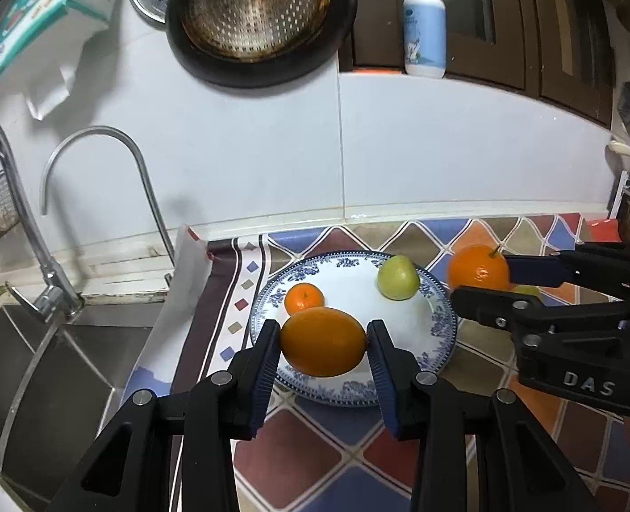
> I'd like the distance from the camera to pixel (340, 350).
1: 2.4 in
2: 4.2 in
2
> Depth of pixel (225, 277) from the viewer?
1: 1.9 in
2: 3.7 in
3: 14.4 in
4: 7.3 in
3
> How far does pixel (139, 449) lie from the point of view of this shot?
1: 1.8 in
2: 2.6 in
1
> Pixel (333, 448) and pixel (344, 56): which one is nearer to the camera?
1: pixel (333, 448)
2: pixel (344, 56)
1
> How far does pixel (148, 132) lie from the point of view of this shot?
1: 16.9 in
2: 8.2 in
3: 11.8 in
3
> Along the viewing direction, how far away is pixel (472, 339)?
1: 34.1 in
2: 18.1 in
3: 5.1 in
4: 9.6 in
4
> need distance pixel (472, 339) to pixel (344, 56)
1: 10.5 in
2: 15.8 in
2
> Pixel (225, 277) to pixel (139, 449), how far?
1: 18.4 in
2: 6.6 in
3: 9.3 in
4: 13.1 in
4
